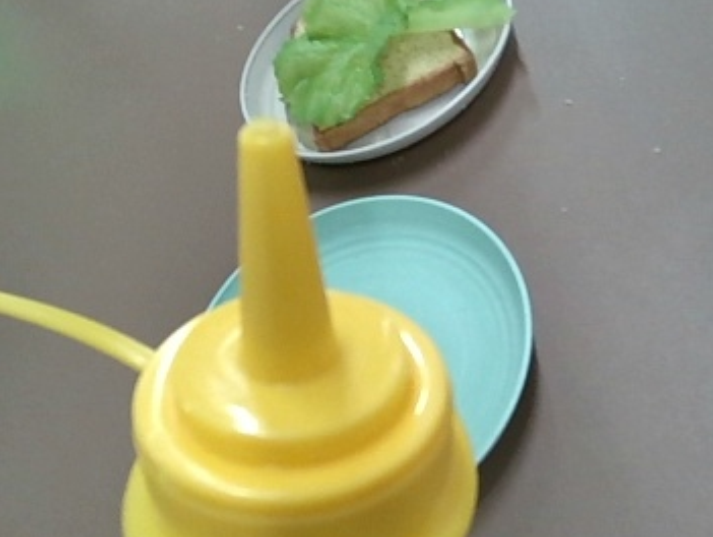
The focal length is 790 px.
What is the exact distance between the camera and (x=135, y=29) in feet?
2.399

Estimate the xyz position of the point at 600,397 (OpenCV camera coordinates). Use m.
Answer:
(0.116, 0.061, 0.365)

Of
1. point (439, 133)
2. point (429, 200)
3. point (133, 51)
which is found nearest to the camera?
point (429, 200)

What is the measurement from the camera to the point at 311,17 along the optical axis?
56.1cm

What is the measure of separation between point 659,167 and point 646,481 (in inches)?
6.98

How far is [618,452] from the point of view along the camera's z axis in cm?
34.7

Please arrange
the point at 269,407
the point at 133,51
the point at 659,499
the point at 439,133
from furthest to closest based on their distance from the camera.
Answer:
the point at 133,51, the point at 439,133, the point at 659,499, the point at 269,407

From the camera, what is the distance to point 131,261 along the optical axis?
0.556 metres

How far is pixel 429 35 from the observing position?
0.526m

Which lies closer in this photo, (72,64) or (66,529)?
(66,529)

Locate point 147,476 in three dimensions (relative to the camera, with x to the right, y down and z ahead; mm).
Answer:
(-25, 25, 94)

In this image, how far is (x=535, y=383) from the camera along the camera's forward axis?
0.383 m

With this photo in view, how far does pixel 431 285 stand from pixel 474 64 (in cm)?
16.1

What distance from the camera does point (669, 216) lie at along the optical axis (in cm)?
40.6

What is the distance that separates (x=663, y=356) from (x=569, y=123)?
16.6 centimetres

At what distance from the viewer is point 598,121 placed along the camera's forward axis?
0.460 metres

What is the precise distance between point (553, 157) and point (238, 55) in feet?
0.982

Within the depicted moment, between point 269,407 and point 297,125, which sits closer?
point 269,407

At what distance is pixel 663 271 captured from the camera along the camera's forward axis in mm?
389

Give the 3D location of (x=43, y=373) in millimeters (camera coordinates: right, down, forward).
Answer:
(-207, 70, 526)

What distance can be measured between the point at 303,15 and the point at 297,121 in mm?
85

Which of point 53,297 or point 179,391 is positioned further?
point 53,297
